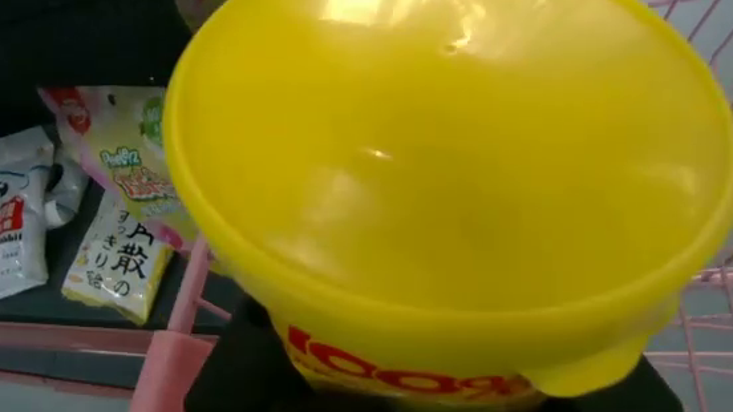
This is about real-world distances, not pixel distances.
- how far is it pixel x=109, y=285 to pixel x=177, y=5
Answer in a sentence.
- My estimate is 11.7 in.
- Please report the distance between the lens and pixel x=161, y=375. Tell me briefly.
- About 6.8 in from the camera.
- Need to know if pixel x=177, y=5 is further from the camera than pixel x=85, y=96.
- yep
